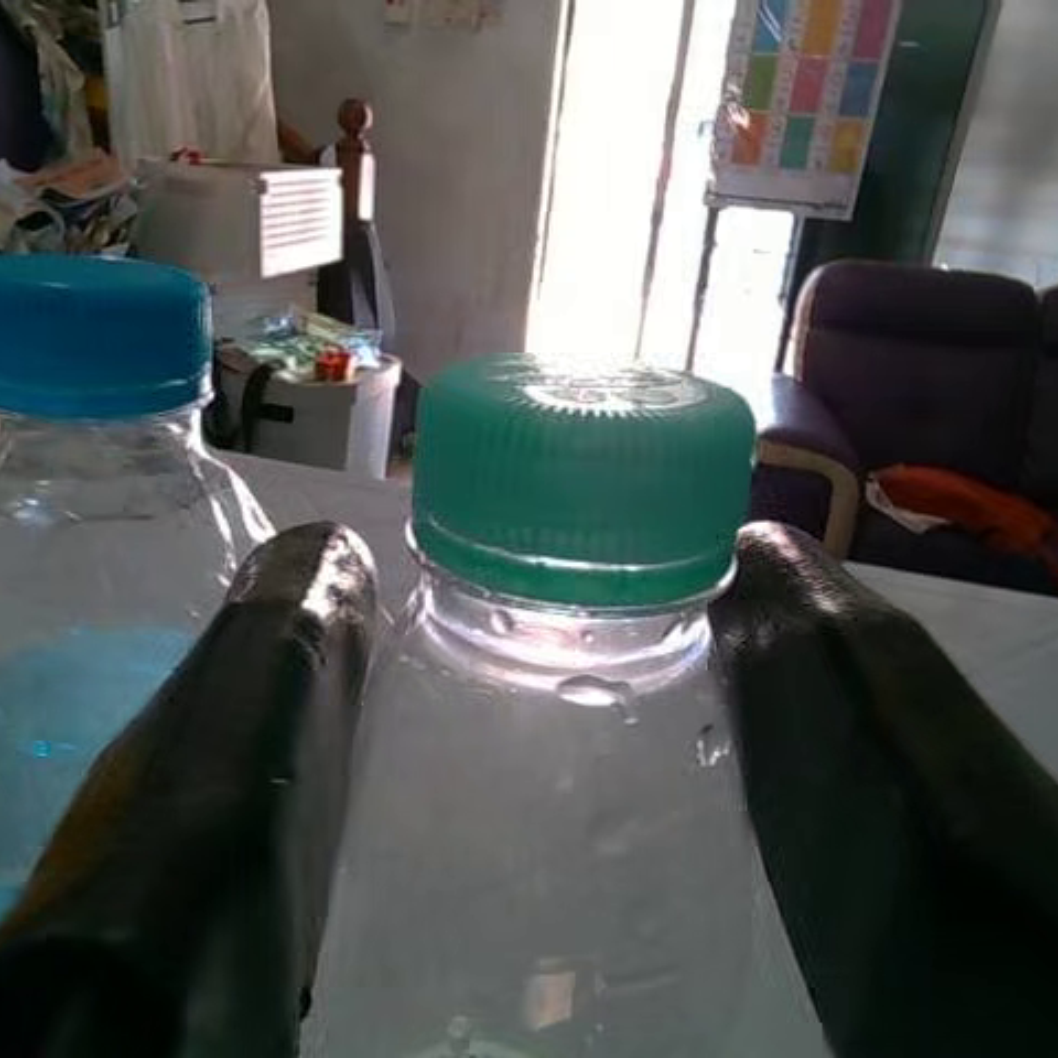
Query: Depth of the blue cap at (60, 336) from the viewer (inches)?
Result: 4.9 inches.
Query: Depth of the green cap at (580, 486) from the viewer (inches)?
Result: 3.0 inches.
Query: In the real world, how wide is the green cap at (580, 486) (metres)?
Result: 0.022 metres.
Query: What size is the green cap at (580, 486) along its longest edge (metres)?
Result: 0.032 metres.
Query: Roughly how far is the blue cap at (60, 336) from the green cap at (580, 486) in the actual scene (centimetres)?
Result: 8.5 centimetres.
